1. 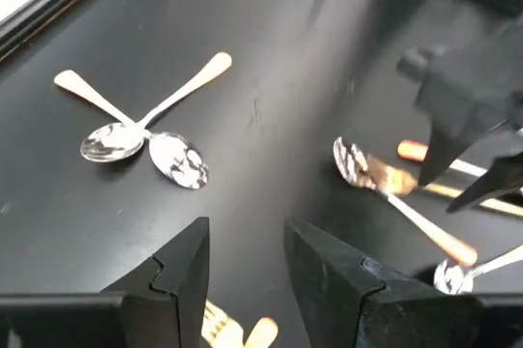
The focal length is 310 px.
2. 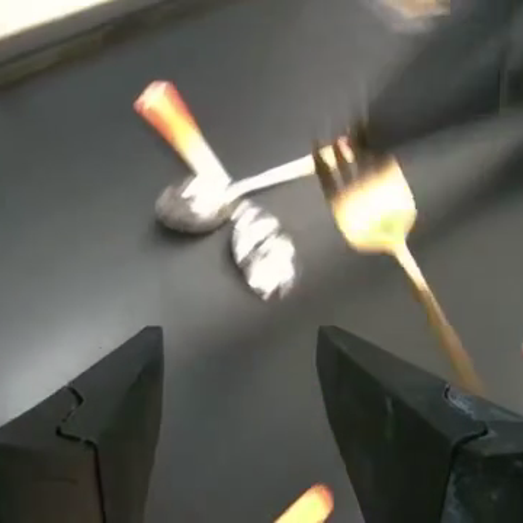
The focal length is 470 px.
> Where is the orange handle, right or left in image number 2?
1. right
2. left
2.
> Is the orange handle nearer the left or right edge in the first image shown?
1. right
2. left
1.
